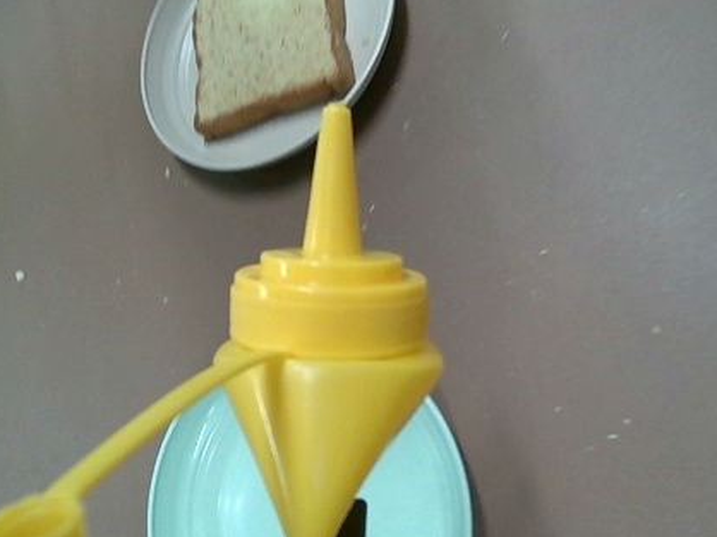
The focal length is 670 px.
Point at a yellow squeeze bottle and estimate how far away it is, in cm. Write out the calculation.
Position in the image: (333, 306)
Edges: (243, 426), (436, 378)
Size in pixels = sqrt((436 - 243)^2 + (426 - 378)^2) = 199 px
Actual size ≈ 3.7 cm
Distance from the camera = focal length * actual size / size in pixels = 670 * 3.7 / 199 = 12.5 cm
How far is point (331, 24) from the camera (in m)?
0.418
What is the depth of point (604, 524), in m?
0.310
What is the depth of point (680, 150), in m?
0.332
